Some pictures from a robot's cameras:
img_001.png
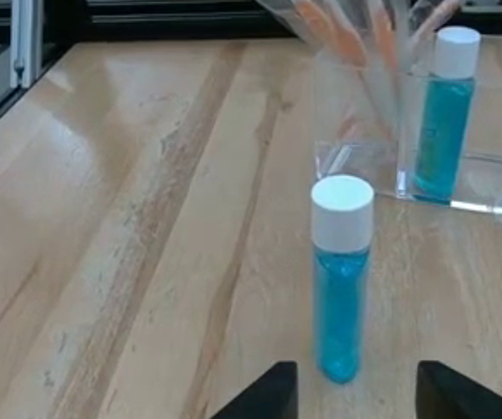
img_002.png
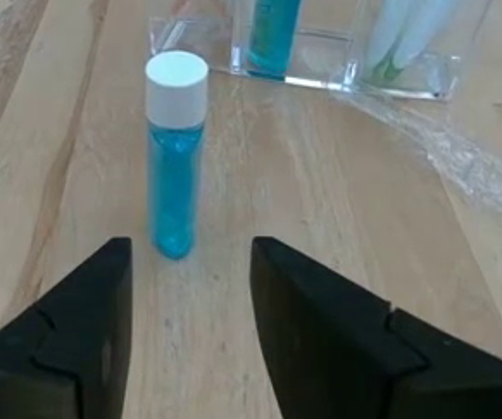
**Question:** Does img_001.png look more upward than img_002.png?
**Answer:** yes

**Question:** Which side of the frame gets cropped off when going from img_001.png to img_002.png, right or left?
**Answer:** left

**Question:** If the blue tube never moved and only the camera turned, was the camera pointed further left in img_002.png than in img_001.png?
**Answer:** no

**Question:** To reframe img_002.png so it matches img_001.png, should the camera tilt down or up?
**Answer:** up

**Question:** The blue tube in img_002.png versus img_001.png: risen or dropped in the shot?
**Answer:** risen

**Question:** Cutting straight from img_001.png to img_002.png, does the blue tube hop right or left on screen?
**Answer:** left

